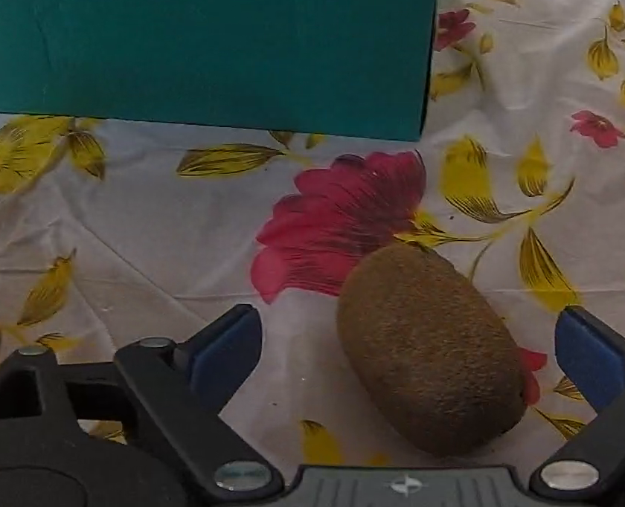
Taking depth into account, pixel (x=91, y=491) and pixel (x=53, y=320) are 154 mm apart.
Measured point to point, pixel (x=335, y=193) and pixel (x=449, y=36) are 135 mm apart.
The vector from pixel (x=178, y=175) to pixel (x=395, y=216) has a length of 95 mm.
In this photo, of pixel (x=595, y=210) and pixel (x=91, y=491), the more distant one is pixel (x=595, y=210).
The distance between the lens and pixel (x=395, y=216) is 215 mm.
The camera sees pixel (x=178, y=175) at a depth of 234 mm.
Relative to the camera, pixel (x=53, y=320) sits at a depth of 193 mm.
Seen from the camera, pixel (x=449, y=36) lies further off than pixel (x=335, y=193) by about 66 mm.
